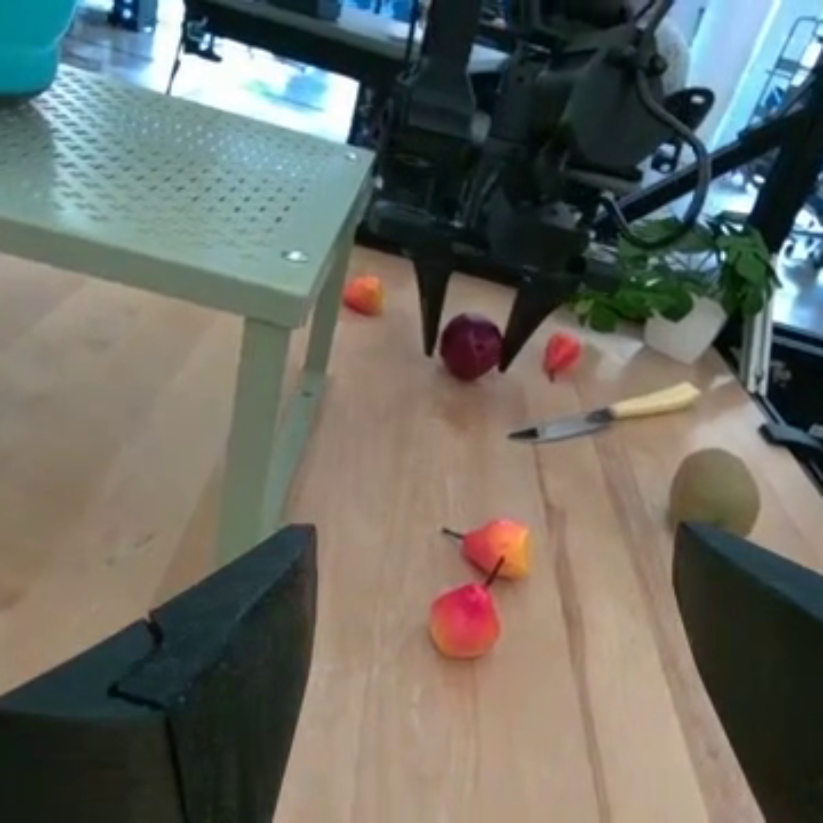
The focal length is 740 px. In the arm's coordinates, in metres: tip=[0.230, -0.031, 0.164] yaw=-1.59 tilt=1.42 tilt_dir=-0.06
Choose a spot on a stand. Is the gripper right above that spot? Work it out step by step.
Stand: at (30, 170)
Going straight down, the gripper lands: below the picture
Gap right in the picture ≈ -0.146 m
Gap up in the picture ≈ 0.174 m
Picture right, in the arm's axes = (cos(yaw), sin(yaw)) = (cos(-1.59), sin(-1.59)) = (-0.019, -1.000)
Picture up, in the arm's axes = (-sin(yaw), cos(yaw)) = (1.000, -0.019)
Move = gap right × picture right + gap up × picture up = -0.146 × (-0.019, -1.000) + 0.174 × (1.000, -0.019) = (0.177, 0.143) m
Goal = tip + move = (0.230, -0.031) + (0.177, 0.143) = (0.407, 0.112) m
Distance to move = √(0.177² + 0.143²) = 0.228 m
Lined up (within 0.02 m)? 0.228 ≥ 0.02, so no
